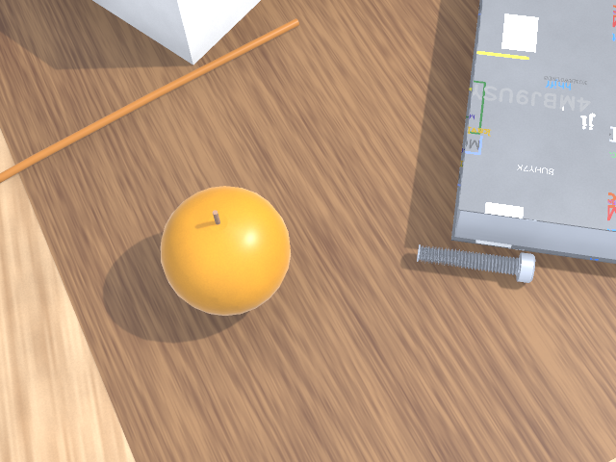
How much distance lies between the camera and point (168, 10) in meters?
0.50

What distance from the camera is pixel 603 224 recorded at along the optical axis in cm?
43.0

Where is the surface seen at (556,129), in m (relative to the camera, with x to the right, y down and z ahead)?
(0.134, -0.055, 0.457)

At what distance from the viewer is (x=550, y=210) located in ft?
1.43

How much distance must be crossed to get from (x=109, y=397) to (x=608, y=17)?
0.35m

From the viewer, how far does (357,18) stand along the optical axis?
0.54 metres

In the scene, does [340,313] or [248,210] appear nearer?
[248,210]

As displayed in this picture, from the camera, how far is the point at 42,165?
50.2 centimetres

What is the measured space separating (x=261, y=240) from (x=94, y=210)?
12.6cm

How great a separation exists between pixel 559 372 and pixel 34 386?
10.62 inches

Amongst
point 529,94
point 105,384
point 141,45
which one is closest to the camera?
point 105,384

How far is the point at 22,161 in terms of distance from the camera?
499mm

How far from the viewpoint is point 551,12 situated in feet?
1.62

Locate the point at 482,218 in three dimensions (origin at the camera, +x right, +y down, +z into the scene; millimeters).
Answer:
(91, -7, 445)

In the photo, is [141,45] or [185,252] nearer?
[185,252]

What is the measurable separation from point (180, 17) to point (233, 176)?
0.10 m

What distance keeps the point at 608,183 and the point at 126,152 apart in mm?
272

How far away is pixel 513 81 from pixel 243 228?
0.587ft

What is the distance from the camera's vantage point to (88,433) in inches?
16.84

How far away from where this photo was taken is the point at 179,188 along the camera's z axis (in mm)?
491

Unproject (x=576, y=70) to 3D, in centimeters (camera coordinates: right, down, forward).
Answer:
(15.0, -8.9, 47.5)

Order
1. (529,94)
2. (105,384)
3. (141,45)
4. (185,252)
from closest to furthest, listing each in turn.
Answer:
(185,252), (105,384), (529,94), (141,45)

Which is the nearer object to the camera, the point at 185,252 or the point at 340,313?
the point at 185,252
